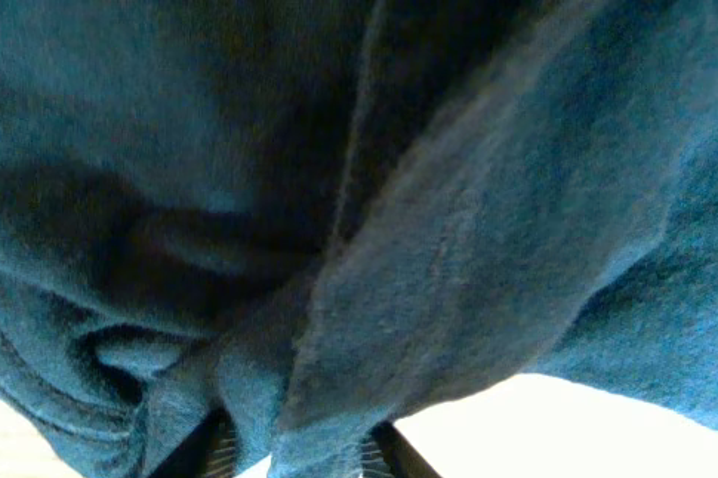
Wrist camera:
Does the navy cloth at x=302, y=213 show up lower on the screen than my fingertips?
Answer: no
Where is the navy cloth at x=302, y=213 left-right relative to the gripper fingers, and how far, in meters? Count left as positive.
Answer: -0.001
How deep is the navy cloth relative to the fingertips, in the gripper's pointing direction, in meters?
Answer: 0.006
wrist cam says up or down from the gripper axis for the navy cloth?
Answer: up
